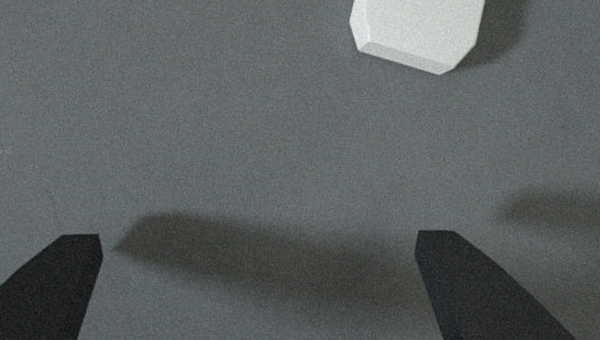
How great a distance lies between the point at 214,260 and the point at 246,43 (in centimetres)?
4.8

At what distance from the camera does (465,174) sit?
0.434ft

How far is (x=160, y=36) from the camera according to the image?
0.118m

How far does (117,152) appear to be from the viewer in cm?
11.5

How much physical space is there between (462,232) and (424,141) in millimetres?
23

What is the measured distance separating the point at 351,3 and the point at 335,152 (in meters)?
0.035

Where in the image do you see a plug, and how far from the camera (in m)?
(422, 0), 0.121 m

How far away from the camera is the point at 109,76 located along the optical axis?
11.5 cm

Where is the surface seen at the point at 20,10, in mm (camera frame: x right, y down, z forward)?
(-58, -33, 112)

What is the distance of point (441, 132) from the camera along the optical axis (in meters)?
0.132

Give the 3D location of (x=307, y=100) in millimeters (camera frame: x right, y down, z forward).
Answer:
(2, -16, 125)

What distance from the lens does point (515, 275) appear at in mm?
134

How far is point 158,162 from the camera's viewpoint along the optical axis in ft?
0.383

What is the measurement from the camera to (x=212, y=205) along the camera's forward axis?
0.390ft

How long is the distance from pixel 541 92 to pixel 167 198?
93 millimetres
